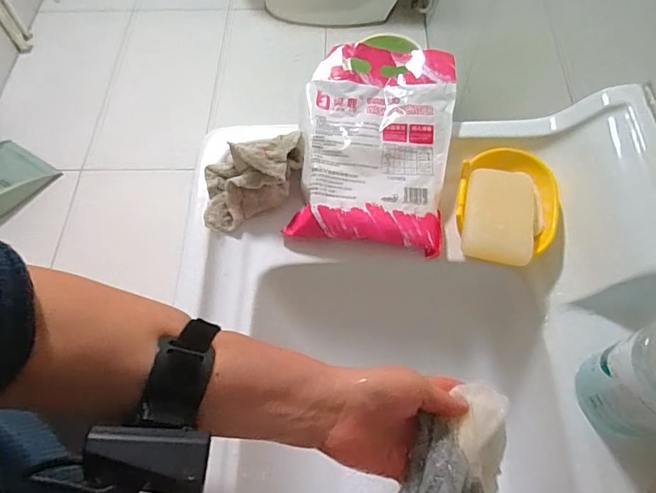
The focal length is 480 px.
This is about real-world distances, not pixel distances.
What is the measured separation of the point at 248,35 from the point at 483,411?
2.008m

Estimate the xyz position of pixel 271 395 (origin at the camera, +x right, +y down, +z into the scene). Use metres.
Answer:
(-0.038, 0.100, 0.323)

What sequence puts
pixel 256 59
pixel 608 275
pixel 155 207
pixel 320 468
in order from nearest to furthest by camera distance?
pixel 608 275
pixel 320 468
pixel 155 207
pixel 256 59

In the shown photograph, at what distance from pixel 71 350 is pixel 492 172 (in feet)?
1.359

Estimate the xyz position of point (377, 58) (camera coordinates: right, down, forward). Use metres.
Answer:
(0.058, -0.218, 0.557)

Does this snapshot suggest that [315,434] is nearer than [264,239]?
Yes

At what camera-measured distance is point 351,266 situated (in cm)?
52.6

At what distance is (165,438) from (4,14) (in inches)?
85.14

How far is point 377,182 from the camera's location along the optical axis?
1.702ft

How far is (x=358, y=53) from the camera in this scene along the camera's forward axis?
554mm

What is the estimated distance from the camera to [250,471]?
1.430 feet

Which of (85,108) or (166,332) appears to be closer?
(166,332)

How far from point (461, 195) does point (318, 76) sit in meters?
0.220

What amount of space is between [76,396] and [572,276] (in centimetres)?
44.0

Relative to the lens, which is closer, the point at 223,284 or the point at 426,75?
the point at 223,284

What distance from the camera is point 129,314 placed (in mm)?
309

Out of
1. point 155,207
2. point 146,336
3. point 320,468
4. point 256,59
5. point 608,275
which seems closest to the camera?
point 146,336

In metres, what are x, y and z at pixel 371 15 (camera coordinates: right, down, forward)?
(0.173, -0.927, 1.929)

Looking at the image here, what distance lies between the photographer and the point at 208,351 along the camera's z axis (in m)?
0.311

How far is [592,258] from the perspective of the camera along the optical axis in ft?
1.535

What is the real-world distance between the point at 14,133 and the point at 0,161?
23.4 centimetres

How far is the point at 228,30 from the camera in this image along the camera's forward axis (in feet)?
6.724

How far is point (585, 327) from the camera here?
0.463m
